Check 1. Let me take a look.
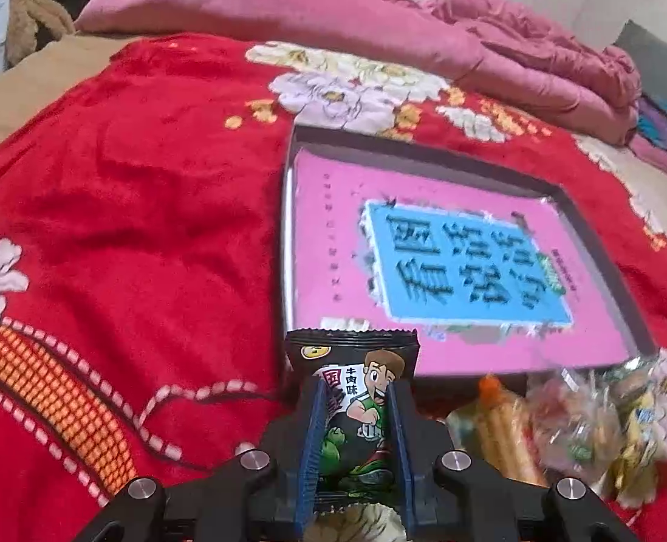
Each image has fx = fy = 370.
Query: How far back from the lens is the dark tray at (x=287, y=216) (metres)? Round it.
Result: 0.24
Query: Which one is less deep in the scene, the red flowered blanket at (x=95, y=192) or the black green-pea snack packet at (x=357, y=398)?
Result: black green-pea snack packet
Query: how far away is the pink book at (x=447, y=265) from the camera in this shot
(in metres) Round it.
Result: 0.27
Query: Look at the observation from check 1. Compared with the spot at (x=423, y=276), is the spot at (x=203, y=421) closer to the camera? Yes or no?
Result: Yes
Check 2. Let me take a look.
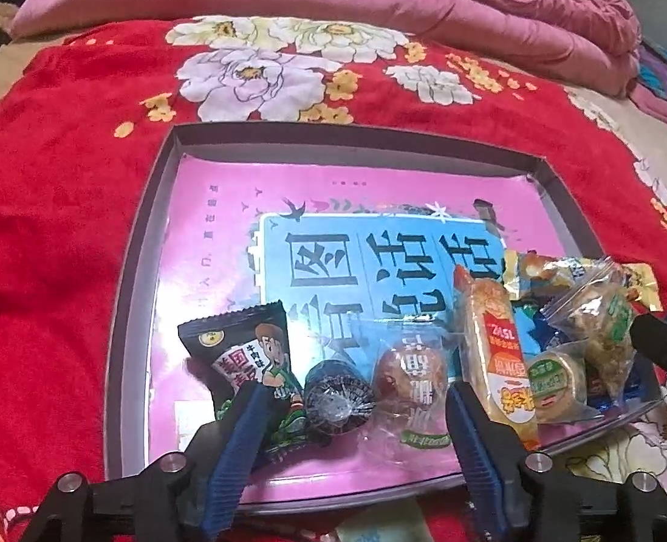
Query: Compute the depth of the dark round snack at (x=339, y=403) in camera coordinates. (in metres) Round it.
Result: 0.14
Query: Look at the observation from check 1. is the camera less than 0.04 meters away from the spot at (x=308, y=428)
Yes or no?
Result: No
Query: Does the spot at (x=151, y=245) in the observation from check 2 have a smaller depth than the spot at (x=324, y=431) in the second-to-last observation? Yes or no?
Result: No
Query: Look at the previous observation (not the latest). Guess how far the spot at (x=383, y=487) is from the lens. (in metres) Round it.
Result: 0.09
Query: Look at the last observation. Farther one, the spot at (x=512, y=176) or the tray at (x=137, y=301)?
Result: spot at (x=512, y=176)
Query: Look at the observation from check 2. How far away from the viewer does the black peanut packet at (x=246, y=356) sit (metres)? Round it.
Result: 0.15
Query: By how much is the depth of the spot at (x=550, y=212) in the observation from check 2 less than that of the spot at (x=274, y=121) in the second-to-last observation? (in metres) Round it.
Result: 0.09
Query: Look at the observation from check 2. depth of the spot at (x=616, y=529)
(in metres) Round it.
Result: 0.05
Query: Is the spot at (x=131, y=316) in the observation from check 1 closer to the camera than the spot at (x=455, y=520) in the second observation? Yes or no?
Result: No
